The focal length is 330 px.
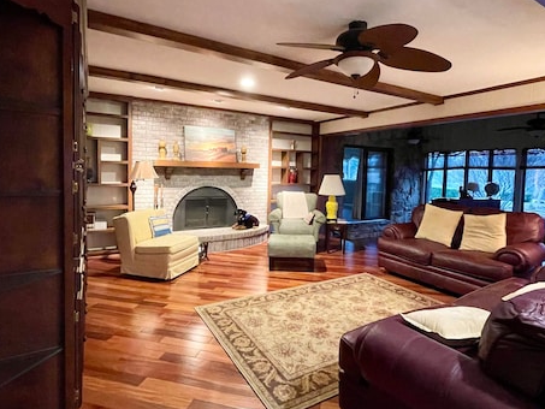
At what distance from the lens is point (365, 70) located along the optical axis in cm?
227

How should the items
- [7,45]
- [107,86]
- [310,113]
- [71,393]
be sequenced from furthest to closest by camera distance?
[310,113]
[107,86]
[71,393]
[7,45]

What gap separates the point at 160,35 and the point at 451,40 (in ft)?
7.50

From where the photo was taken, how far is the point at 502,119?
6.70 metres

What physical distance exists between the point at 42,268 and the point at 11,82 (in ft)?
2.68

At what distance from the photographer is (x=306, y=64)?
3228 mm

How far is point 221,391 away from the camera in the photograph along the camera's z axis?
203 cm

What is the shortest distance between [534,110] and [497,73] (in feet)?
2.33

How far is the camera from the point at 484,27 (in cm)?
229

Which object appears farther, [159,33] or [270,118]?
[270,118]

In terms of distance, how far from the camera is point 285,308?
3166 mm

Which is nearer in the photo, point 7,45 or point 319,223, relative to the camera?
point 7,45

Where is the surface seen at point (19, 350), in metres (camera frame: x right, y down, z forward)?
(-1.13, 0.65, 1.55)

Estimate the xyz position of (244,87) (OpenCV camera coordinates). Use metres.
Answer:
(-0.36, -1.55, 4.27)

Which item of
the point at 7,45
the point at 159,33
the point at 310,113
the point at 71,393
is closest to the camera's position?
the point at 7,45

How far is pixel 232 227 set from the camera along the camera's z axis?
19.0 ft

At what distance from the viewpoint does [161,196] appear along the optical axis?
5315 mm

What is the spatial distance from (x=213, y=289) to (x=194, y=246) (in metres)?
0.89

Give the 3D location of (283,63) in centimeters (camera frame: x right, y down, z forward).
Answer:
(11, -135, 307)

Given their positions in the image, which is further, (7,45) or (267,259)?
(267,259)

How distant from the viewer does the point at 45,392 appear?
1.60m

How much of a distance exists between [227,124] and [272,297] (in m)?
3.43

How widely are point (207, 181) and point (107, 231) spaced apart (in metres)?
1.71
